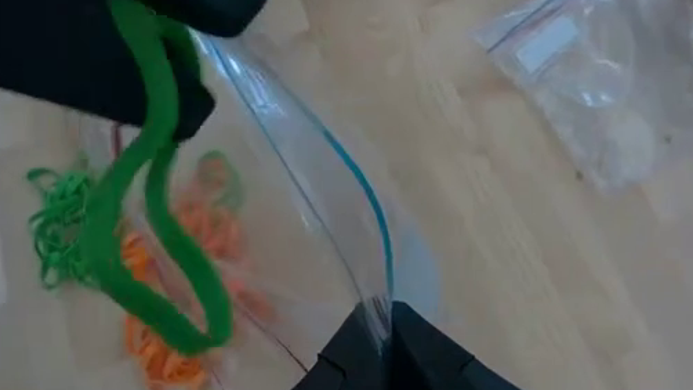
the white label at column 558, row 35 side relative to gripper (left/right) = Right
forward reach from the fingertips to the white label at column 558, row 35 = 28.7 cm
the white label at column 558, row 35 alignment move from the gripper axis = 16.1 cm right and 8.6 cm up
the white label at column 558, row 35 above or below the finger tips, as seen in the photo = Above
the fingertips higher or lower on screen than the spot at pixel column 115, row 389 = Higher
